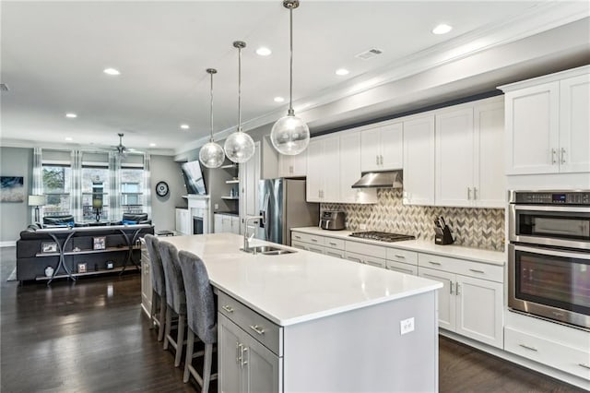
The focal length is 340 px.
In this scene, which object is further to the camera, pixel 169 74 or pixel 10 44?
pixel 169 74

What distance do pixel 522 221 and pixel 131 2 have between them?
3.52 meters

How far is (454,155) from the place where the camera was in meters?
3.63

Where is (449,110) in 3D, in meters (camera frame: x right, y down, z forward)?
(1.64, -0.92, 3.67)

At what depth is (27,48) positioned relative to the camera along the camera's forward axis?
10.9ft

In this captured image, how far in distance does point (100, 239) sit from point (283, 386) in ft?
18.8

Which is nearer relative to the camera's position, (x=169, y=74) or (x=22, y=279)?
(x=169, y=74)

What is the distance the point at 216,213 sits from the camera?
870cm

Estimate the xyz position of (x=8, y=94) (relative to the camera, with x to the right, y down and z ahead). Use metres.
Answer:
(-4.03, -1.44, 4.86)

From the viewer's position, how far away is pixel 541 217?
2.75 meters

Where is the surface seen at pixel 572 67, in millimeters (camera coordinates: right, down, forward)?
(2313, -1070, 2869)

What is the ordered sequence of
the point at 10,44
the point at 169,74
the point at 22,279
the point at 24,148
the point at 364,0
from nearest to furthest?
the point at 364,0 → the point at 10,44 → the point at 169,74 → the point at 22,279 → the point at 24,148

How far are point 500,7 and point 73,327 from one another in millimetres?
5041

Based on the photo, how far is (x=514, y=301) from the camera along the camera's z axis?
115 inches

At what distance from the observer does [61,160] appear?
984cm

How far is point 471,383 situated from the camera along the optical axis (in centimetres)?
267

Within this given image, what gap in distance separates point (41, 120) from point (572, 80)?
8.14m

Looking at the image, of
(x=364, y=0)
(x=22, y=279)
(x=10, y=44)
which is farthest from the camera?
(x=22, y=279)

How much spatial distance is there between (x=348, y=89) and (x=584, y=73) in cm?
238

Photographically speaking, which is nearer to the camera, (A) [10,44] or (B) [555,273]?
(B) [555,273]

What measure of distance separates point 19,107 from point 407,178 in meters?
6.19

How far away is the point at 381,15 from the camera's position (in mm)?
2709

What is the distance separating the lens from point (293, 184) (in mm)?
5715
